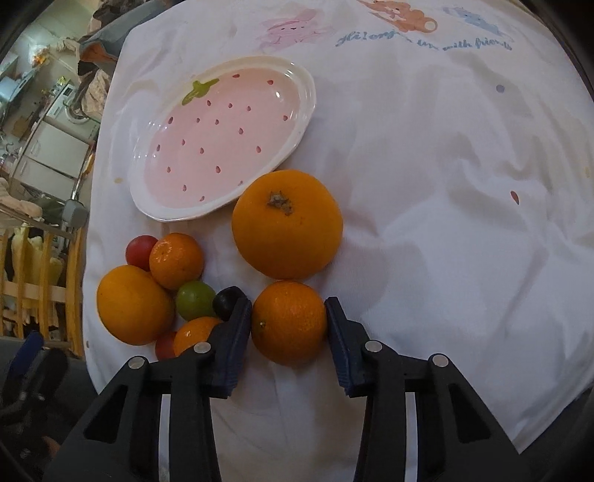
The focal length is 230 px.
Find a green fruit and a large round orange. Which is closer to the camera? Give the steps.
Green fruit: at (195, 297), depth ≈ 13.9 cm
Large round orange: at (287, 220), depth ≈ 10.4 cm
Compare the depths: 10.4 < 13.9
Closer: large round orange
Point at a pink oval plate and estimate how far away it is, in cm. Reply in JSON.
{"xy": [225, 128], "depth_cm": 19.9}
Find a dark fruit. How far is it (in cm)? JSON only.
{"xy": [223, 303], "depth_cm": 13.5}
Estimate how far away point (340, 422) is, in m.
0.093
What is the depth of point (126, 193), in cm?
20.0
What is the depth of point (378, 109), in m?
0.143
